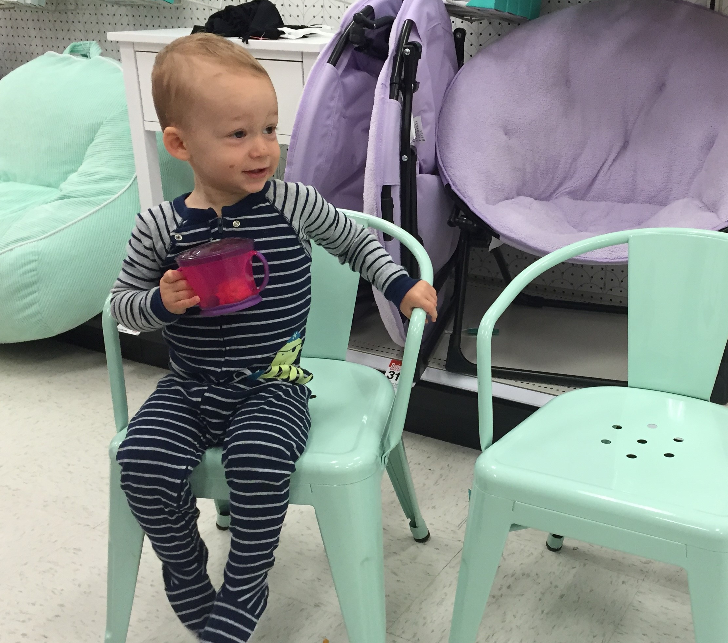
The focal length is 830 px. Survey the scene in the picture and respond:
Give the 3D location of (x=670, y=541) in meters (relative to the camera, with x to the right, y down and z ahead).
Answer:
(0.37, 0.27, 0.98)

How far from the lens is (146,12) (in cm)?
294

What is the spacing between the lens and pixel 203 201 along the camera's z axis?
3.95 ft

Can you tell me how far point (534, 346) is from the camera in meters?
2.11

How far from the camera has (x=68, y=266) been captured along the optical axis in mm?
2319

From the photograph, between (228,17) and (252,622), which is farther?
(228,17)

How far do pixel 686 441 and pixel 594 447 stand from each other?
0.44 feet

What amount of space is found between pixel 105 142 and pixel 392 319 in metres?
1.17

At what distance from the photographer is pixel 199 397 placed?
46.9 inches

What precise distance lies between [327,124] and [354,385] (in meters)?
0.72

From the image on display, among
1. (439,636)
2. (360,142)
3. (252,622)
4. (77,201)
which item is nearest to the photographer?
(252,622)

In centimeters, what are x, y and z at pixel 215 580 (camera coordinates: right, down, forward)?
(-27, 47, 152)

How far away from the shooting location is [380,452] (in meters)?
1.20

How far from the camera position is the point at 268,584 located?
4.93 ft

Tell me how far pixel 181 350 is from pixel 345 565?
390 mm

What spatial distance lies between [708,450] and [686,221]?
716 mm

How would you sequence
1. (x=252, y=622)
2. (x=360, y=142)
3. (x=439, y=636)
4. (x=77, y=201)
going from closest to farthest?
(x=252, y=622) < (x=439, y=636) < (x=360, y=142) < (x=77, y=201)

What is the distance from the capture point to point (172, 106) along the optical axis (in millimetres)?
1133

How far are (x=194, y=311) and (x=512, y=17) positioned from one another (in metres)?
1.37

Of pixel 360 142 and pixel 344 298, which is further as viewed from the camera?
pixel 360 142

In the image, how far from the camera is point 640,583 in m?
1.47

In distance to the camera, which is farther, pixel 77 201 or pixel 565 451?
pixel 77 201

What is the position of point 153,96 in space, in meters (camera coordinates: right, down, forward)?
(-0.29, -0.31, 1.16)
